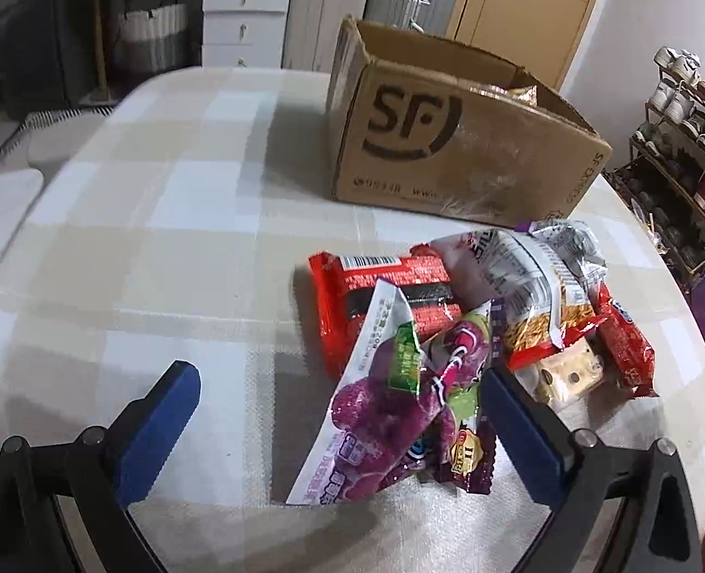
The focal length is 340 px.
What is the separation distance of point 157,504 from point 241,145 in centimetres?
28.7

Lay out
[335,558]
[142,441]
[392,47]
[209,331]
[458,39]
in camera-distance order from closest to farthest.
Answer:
[142,441]
[335,558]
[209,331]
[392,47]
[458,39]

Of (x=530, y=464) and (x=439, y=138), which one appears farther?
(x=439, y=138)

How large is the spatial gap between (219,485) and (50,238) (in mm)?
219

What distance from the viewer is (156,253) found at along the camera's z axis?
0.192 metres

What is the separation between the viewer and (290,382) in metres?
0.162

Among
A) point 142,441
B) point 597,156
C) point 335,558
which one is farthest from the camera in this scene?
point 597,156

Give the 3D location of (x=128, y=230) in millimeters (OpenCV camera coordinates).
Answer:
(-158, -38, 199)

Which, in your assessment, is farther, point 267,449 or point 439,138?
point 439,138

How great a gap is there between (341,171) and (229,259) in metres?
0.095

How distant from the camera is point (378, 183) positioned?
0.756 feet

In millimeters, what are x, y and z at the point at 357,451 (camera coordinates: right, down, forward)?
(2, 63, 118)

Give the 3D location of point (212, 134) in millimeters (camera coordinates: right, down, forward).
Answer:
(-137, -148, 285)

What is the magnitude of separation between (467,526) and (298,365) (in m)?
0.123

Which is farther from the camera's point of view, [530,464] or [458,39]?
[458,39]

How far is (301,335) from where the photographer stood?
0.179 m

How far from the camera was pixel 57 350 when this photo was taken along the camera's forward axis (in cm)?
13.7

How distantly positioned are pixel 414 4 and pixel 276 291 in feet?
4.755

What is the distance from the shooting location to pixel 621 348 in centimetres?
16.8

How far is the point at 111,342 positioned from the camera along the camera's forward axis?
0.495 feet

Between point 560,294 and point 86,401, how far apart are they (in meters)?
0.262

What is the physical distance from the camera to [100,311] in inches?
6.28

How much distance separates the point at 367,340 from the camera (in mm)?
127
